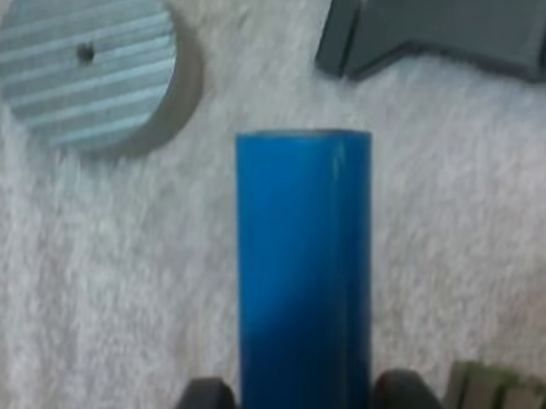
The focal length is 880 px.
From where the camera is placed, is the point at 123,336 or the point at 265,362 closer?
the point at 265,362

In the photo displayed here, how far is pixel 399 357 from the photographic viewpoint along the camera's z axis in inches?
9.44

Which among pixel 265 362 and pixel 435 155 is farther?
pixel 435 155

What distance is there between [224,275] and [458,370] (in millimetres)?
69

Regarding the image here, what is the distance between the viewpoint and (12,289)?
0.26 meters

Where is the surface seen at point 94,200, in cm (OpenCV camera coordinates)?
(-5.1, -0.1, 25.2)

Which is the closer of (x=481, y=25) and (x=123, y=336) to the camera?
(x=481, y=25)

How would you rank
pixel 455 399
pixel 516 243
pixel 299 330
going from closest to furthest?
pixel 299 330 → pixel 455 399 → pixel 516 243

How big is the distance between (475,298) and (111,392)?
104mm

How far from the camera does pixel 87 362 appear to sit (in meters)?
0.25

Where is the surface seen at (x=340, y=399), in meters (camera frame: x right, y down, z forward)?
(0.007, 0.021, 0.094)

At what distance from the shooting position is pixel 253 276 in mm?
96

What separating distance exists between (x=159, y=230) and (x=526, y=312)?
0.10 meters

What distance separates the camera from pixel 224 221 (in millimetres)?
247

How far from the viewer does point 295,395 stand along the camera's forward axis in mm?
93

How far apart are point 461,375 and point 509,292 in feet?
0.11

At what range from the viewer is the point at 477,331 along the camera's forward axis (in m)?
0.24

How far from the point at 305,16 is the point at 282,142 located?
0.530ft

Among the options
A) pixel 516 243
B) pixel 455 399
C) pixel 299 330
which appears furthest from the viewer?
pixel 516 243

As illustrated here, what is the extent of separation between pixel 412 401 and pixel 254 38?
17.4 cm

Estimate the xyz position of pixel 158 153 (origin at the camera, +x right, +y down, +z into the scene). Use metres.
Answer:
(-0.033, -0.014, 0.250)

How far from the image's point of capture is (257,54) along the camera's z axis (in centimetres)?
24.7

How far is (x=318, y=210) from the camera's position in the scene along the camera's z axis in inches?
3.62
